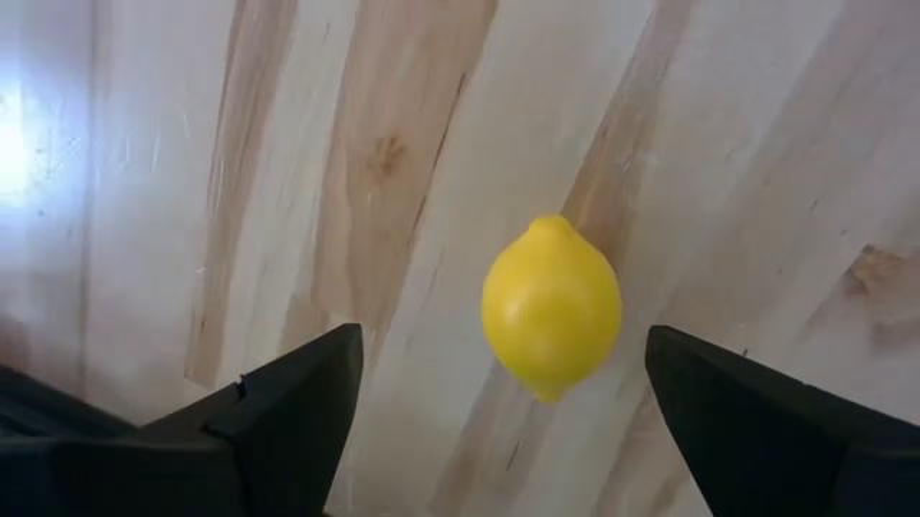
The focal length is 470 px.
The straight-line distance between the gripper tips and the yellow lemon is 33 millimeters.
